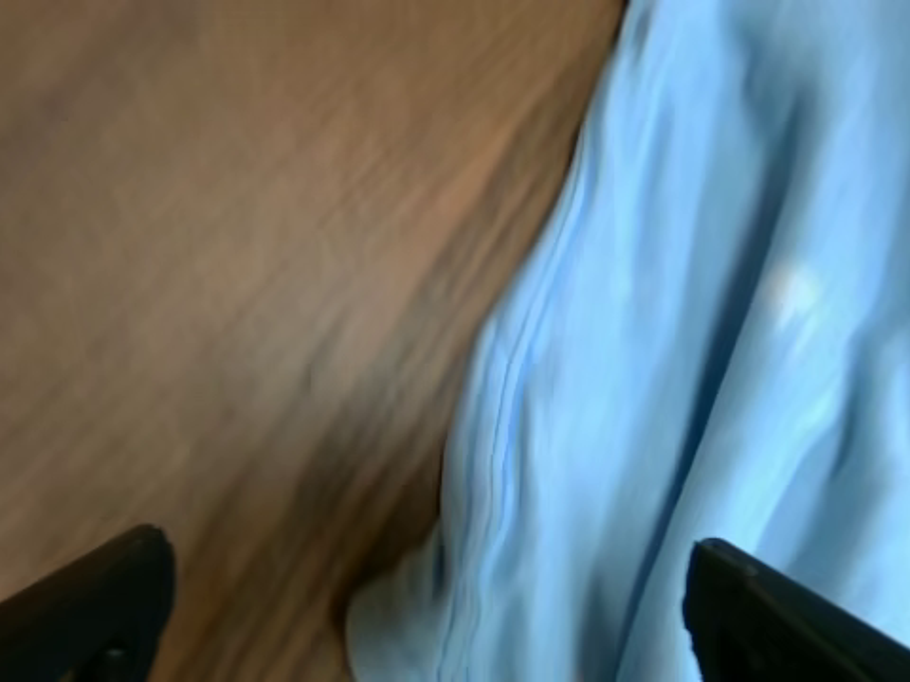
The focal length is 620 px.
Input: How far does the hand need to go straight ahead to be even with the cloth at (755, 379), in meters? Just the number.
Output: 0.066
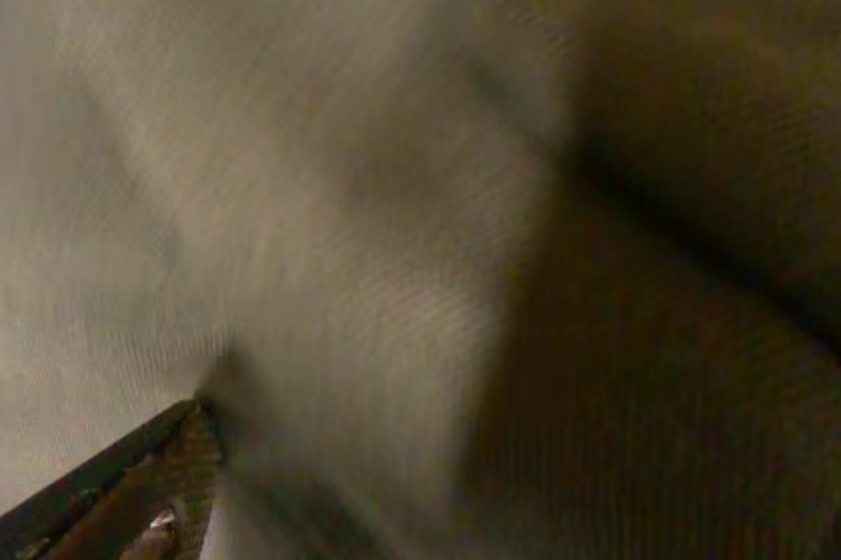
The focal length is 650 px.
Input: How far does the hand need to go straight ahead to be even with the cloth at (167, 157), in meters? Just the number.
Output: 0.019
